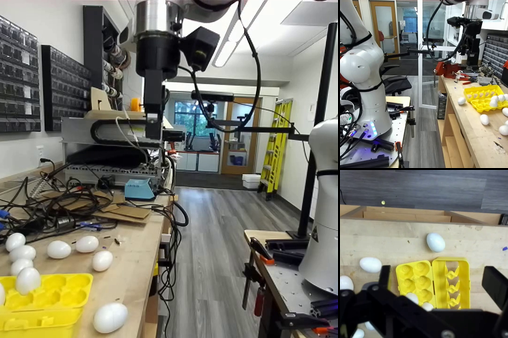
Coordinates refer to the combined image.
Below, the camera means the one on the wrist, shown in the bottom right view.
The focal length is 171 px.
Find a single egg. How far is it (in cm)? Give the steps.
Pixel: (435, 242)
Endpoints: (429, 233), (441, 251)
Apparent size = sqrt((441 - 429)^2 + (251 - 233)^2) = 22 px
True size: about 6.1 cm
Distance = focal length * true size / apparent size = 171 * 6.1 / 22 = 47.4 cm
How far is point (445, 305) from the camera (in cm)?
56.4
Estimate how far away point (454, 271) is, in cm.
53.0
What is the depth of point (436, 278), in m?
0.530
